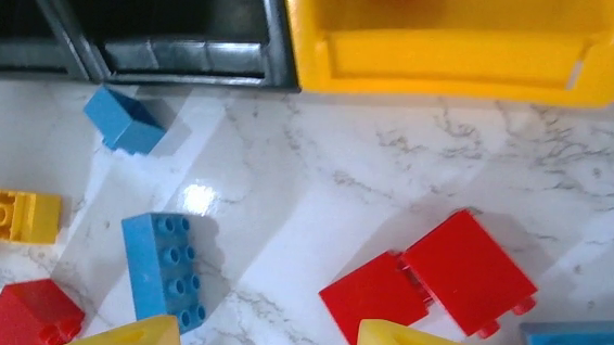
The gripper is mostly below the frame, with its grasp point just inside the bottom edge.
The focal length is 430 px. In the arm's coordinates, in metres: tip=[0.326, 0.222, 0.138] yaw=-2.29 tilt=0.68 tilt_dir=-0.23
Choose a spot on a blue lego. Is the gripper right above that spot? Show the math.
Blue lego: at (166, 267)
Where the gripper would land: (354, 289)
Error right in the picture ≈ -0.092 m
Error up in the picture ≈ 0.008 m
Picture right, in the arm's axes = (cos(yaw), sin(yaw)) = (cos(-2.29), sin(-2.29)) = (-0.659, -0.752)
Picture up, in the arm's axes = (-sin(yaw), cos(yaw)) = (0.752, -0.659)
Move = error right · picture right + error up · picture up = -0.092 · (-0.659, -0.752) + 0.008 · (0.752, -0.659) = (0.067, 0.064) m
Goal = tip + move = (0.326, 0.222) + (0.067, 0.064) = (0.393, 0.286) m
Length of the move = √(0.067² + 0.064²) = 0.093 m
Lined up (within 0.02 m)? 0.093 ≥ 0.02, so no
